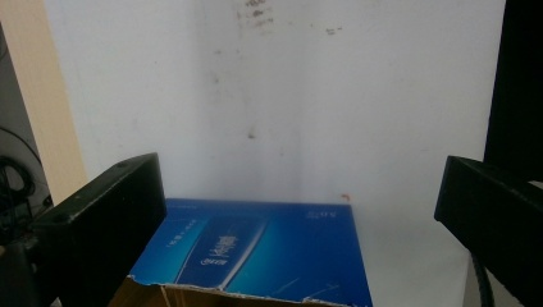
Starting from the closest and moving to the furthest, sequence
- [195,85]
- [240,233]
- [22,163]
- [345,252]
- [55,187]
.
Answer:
[345,252]
[240,233]
[195,85]
[55,187]
[22,163]

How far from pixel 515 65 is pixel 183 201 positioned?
43.5cm

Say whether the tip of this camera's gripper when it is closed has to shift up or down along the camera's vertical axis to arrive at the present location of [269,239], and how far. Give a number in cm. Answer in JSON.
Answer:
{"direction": "down", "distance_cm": 7.5}

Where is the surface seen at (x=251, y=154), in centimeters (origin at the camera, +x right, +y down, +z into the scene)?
(-2.5, 0.0, 34.1)

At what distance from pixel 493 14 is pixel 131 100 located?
0.41 metres

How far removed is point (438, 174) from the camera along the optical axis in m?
0.31

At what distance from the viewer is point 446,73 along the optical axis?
0.28m

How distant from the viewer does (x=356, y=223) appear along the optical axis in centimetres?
34.2

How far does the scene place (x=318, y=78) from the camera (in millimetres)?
306

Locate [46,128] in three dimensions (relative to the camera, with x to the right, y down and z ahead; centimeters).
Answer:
(-33.1, -3.7, 40.6)

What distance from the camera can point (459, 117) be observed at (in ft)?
0.96

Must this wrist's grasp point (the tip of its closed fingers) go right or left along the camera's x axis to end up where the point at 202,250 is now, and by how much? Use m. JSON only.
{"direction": "left", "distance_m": 0.072}

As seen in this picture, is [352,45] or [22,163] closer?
[352,45]

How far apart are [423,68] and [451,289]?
273 mm

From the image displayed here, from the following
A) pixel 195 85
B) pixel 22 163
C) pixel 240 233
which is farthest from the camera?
pixel 22 163

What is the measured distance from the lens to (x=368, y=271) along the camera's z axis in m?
0.36

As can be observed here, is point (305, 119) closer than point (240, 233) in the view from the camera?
No

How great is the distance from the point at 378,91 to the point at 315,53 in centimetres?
7.9

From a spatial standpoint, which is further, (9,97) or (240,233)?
(9,97)

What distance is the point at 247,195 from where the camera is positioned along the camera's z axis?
35.7 centimetres

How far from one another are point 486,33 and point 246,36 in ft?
0.79

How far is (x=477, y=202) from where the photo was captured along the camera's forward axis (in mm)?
78

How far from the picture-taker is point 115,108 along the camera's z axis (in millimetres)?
356

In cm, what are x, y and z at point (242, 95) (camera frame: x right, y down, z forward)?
(-3.4, -6.8, 32.4)

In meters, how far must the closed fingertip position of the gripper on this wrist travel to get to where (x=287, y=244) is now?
0.16

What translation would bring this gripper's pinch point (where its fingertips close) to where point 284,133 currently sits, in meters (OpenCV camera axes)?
(0.006, -0.031, 0.214)

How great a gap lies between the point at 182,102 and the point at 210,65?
0.190 feet
